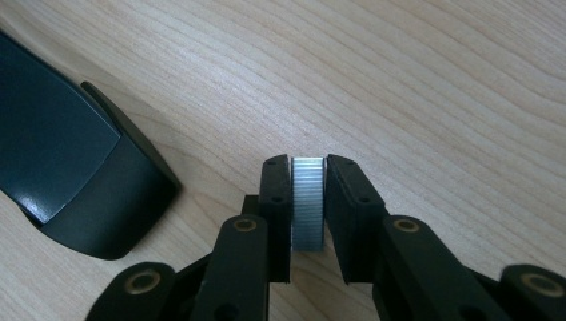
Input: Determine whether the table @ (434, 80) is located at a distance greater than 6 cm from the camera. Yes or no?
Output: Yes
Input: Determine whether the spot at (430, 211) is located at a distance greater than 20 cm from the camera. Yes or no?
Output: No
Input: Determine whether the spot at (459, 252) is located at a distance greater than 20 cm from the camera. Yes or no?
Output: No
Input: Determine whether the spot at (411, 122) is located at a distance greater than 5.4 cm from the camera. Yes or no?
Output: Yes
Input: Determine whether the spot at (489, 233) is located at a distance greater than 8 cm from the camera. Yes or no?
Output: Yes
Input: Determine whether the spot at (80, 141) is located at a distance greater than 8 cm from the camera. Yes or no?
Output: Yes
